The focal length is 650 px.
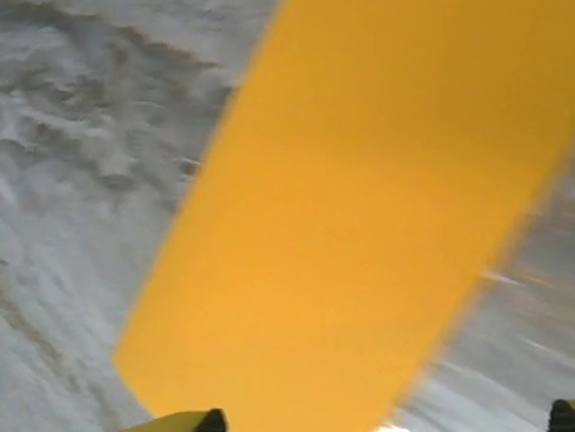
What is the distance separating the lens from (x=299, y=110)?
20.3 centimetres

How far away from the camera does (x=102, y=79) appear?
0.254 metres

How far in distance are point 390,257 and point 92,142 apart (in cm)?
13.2

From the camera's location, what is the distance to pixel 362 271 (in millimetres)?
194

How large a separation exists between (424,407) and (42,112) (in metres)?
0.191

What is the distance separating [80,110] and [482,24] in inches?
6.37

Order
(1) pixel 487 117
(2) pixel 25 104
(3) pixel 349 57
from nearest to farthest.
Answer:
(1) pixel 487 117
(3) pixel 349 57
(2) pixel 25 104

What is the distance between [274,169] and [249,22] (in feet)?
0.160

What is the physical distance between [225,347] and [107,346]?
59 mm

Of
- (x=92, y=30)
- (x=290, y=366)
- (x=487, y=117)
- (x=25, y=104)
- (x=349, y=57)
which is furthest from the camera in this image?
(x=25, y=104)

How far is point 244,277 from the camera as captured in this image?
220 millimetres

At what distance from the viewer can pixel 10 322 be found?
29.6 cm

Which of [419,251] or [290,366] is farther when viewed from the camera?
[290,366]

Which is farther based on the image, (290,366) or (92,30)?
(92,30)

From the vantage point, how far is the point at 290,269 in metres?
0.209

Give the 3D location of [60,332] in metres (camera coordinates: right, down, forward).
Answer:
(-0.090, 0.046, 0.277)

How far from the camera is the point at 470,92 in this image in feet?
0.559

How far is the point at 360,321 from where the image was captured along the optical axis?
19.5cm

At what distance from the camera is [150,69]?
0.785ft

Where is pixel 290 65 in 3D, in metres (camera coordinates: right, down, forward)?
(0.001, -0.047, 0.204)

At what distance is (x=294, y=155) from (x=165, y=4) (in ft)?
0.251

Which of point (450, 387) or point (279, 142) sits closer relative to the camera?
point (450, 387)

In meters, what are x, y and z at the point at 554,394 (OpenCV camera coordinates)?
(0.069, 0.047, 0.163)
